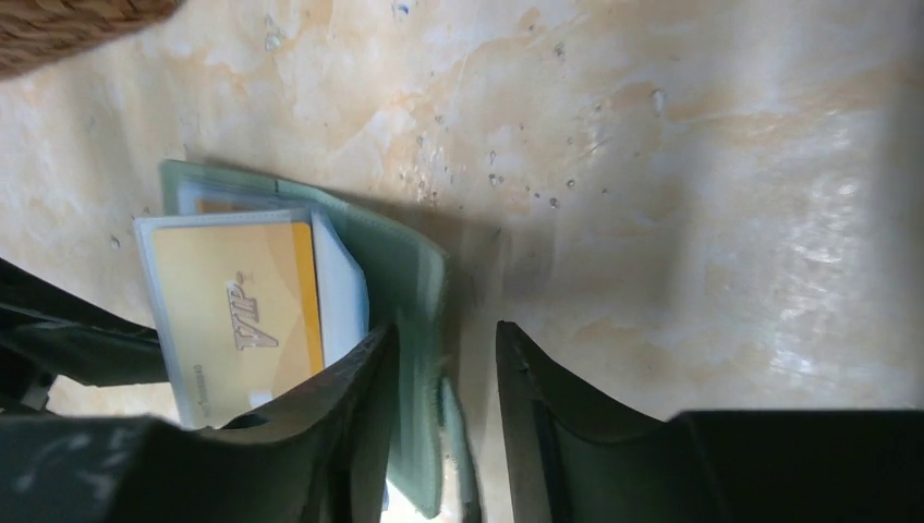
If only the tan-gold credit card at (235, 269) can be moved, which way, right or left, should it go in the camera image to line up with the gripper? Right
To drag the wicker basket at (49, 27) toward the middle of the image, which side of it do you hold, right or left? Right
